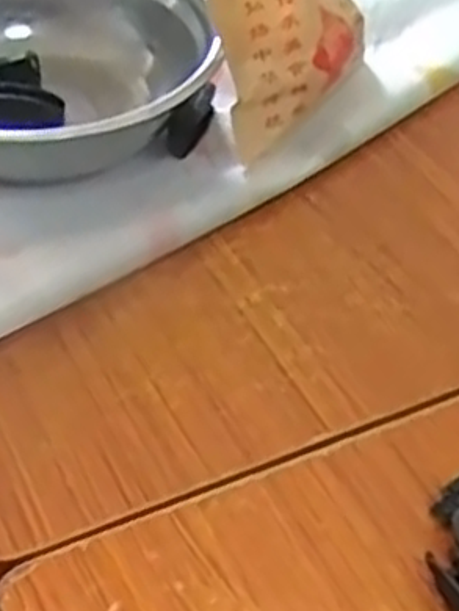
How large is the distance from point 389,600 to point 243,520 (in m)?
0.062

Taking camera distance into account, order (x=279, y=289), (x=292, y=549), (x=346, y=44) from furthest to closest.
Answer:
(x=346, y=44) > (x=279, y=289) > (x=292, y=549)

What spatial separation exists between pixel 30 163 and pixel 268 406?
165mm

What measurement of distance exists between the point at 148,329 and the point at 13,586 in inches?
5.38

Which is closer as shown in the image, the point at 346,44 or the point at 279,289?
the point at 279,289

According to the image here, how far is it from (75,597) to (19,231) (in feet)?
0.605

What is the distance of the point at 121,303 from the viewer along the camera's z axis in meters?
0.456

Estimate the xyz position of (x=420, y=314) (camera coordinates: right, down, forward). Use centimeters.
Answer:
(9.1, 0.5, 48.8)

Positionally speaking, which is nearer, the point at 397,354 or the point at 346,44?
the point at 397,354

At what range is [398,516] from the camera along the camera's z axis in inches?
15.96

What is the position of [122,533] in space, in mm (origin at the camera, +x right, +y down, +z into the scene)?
(-42, 90, 383)

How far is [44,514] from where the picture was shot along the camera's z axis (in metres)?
0.382

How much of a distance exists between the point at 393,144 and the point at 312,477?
0.750 feet

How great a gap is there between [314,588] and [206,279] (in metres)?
0.166

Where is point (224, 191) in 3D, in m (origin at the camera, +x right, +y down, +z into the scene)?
(-0.003, -0.058, 0.507)

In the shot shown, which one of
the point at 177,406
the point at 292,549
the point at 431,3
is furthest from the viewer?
the point at 431,3

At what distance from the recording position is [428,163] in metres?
0.556

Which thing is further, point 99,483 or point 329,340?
point 329,340

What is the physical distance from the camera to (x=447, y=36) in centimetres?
63.5

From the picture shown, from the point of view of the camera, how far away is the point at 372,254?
50.8 cm

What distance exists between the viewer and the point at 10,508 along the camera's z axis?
0.379 metres

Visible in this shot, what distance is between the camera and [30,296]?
1.402 feet

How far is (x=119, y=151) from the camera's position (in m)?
0.495
